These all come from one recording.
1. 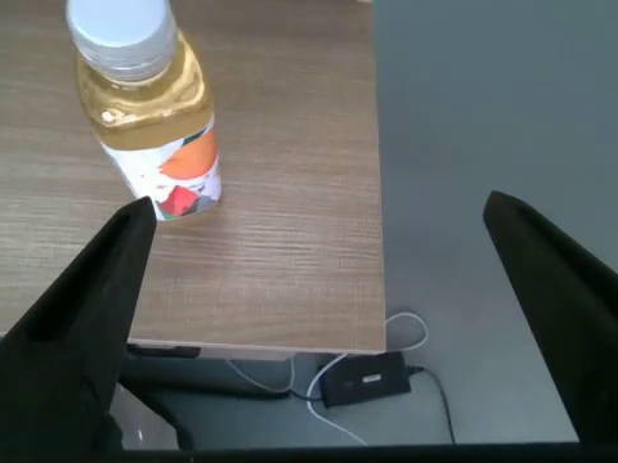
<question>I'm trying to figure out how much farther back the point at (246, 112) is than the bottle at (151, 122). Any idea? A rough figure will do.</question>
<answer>182mm</answer>
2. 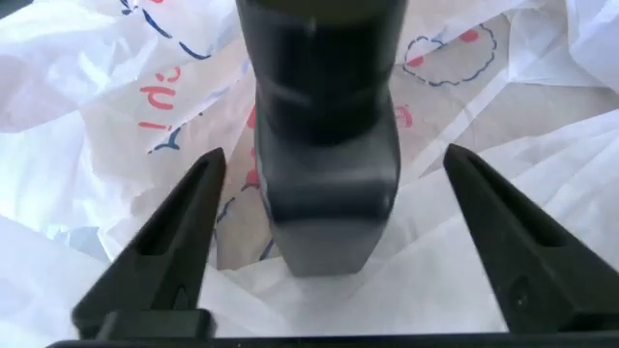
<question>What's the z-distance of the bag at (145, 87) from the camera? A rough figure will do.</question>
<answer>142mm</answer>
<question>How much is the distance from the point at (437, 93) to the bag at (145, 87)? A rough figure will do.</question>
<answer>166mm</answer>
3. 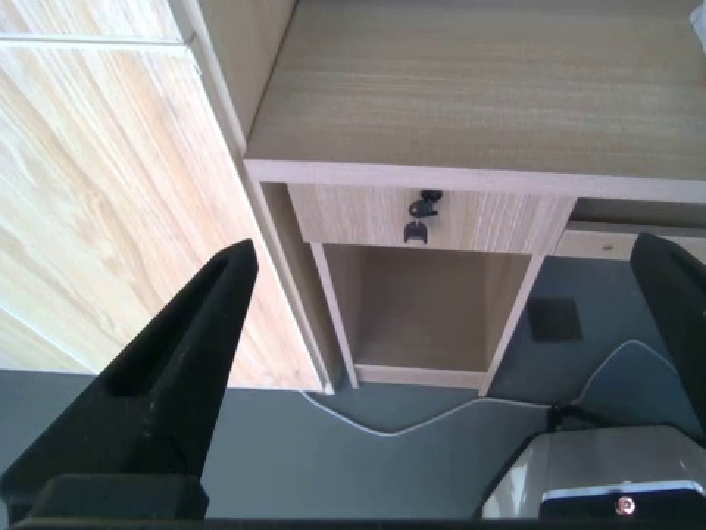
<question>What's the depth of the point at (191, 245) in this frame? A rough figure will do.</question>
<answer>577mm</answer>
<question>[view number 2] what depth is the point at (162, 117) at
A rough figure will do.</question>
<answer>153mm</answer>
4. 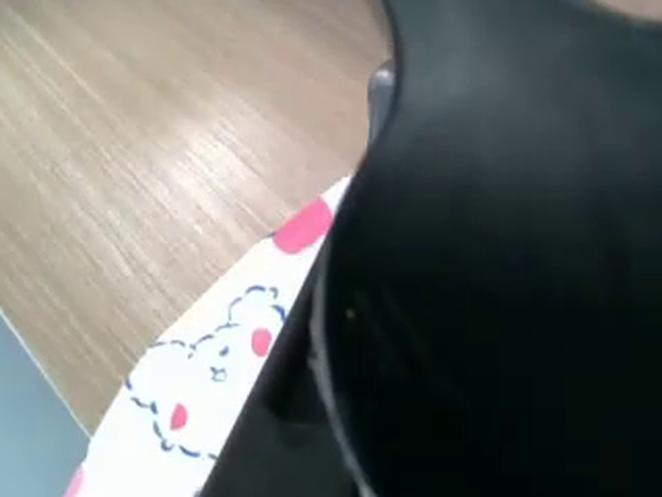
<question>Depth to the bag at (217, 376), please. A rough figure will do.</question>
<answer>254mm</answer>
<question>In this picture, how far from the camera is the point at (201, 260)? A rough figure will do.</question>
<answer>410mm</answer>
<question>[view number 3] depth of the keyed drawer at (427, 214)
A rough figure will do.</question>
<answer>467mm</answer>
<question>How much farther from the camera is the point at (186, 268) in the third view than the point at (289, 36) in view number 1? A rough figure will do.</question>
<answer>223mm</answer>
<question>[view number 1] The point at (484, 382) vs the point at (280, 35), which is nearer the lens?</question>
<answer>the point at (280, 35)</answer>
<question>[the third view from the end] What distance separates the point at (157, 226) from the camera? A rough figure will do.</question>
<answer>85mm</answer>
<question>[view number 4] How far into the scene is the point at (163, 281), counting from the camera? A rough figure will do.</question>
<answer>408mm</answer>
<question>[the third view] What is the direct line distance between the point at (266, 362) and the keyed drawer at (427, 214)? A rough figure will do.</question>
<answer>511mm</answer>
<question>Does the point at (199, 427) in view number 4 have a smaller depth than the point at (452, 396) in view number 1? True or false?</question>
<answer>true</answer>
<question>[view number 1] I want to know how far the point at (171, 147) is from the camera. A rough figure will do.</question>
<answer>208mm</answer>
